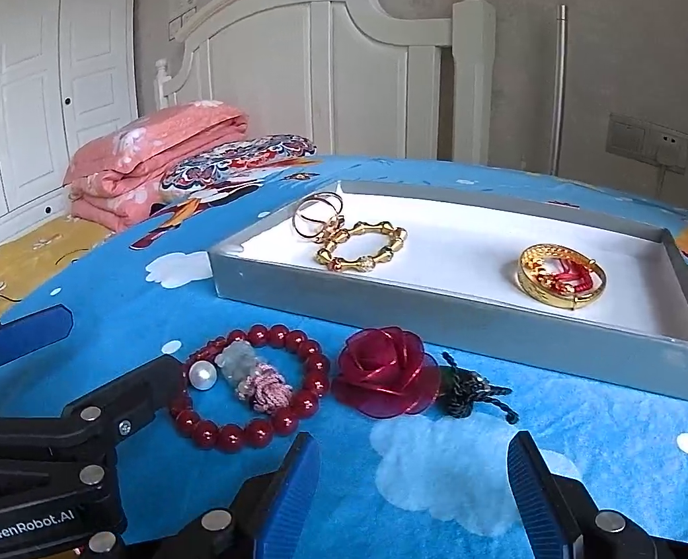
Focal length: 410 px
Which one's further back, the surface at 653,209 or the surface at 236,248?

The surface at 653,209.

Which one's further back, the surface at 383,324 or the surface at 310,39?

The surface at 310,39.

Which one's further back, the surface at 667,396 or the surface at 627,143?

The surface at 627,143.

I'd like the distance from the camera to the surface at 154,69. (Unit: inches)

About 69.4 inches.

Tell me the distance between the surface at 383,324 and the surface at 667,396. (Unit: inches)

About 5.9 inches.

